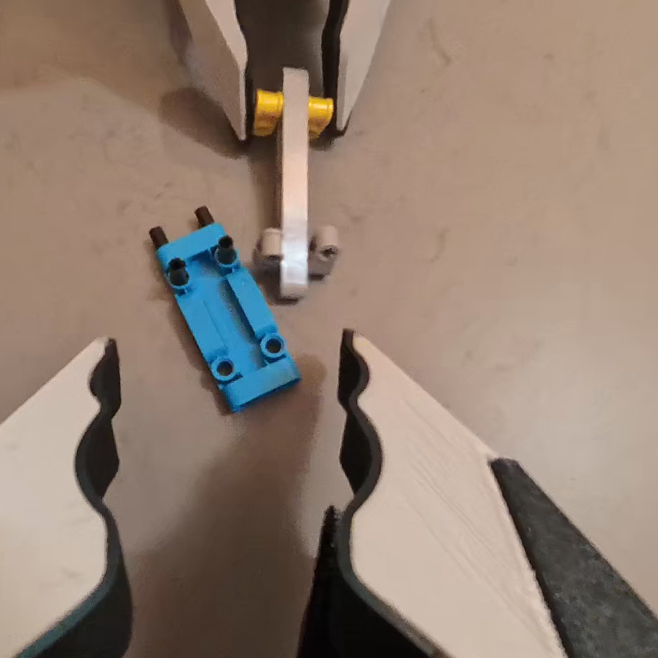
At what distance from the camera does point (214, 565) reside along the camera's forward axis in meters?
0.143

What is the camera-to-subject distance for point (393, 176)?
195 millimetres

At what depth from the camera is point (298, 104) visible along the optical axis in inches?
7.01

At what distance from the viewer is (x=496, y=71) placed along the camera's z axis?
21.5cm

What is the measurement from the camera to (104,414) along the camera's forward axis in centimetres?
9.5

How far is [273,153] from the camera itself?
192mm

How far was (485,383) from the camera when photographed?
0.174m

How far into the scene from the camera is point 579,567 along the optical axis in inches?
3.01

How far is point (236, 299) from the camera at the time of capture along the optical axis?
0.556ft
